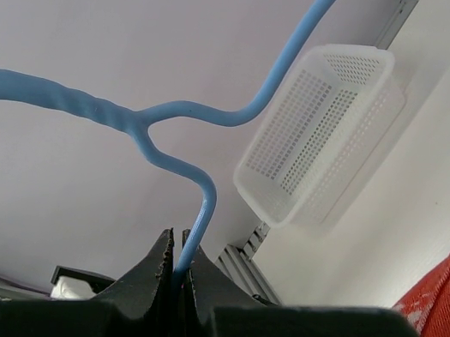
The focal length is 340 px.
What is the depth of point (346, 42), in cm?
74.9
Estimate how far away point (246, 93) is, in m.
0.744
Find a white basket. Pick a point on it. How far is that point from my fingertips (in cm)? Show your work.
Where the fingertips would meet: at (177, 232), depth ≈ 14.9 cm
White basket: at (339, 99), depth ≈ 73.0 cm
Forward = object depth - fingertip depth = 73.0 - 14.9 = 58.1 cm
Right of the fingertips ≈ 33.9 cm
Down from the fingertips ≈ -20.9 cm
Distance = √(forward² + right² + down²) = √(58.1² + 33.9² + (-20.9)²) = 70.4 cm
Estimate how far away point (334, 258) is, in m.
0.598
